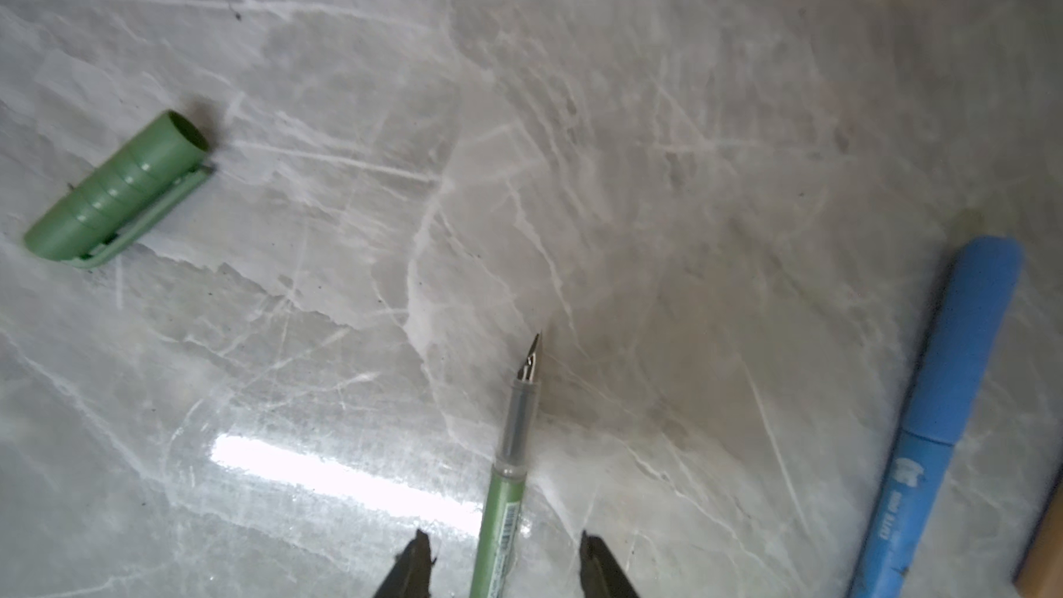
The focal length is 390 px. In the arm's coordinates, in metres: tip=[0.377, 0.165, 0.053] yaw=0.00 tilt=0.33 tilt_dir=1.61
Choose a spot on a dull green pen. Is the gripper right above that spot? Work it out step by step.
Dull green pen: pixel (508, 473)
Where the gripper would land: (498, 480)
Offset right in the image ≈ 0.003 m
Offset up in the image ≈ 0.002 m
Image right, in the arm's axes = (cos(yaw), sin(yaw)) = (cos(0.00), sin(0.00)) = (1.000, 0.000)
Image up, in the arm's axes = (-sin(yaw), cos(yaw)) = (0.000, 1.000)
Move = offset right · image right + offset up · image up = 0.003 · (1.000, 0.000) + 0.002 · (0.000, 1.000) = (0.003, 0.002) m
Goal = tip + move = (0.377, 0.165) + (0.003, 0.002) = (0.380, 0.167) m
Length of the move = √(0.003² + 0.002²) = 0.004 m
Lined up (within 0.02 m)? 0.004 < 0.02, so yes
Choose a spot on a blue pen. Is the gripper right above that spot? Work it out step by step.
Blue pen: pixel (944, 371)
Where the gripper would land: (498, 480)
Offset right in the image ≈ 0.137 m
Offset up in the image ≈ 0.036 m
Image right, in the arm's axes = (cos(yaw), sin(yaw)) = (cos(0.00), sin(0.00)) = (1.000, 0.000)
Image up, in the arm's axes = (-sin(yaw), cos(yaw)) = (0.000, 1.000)
Move = offset right · image right + offset up · image up = 0.137 · (1.000, 0.000) + 0.036 · (0.000, 1.000) = (0.137, 0.036) m
Goal = tip + move = (0.377, 0.165) + (0.137, 0.036) = (0.514, 0.201) m
Length of the move = √(0.137² + 0.036²) = 0.142 m
Lined up (within 0.02 m)? 0.142 ≥ 0.02, so no
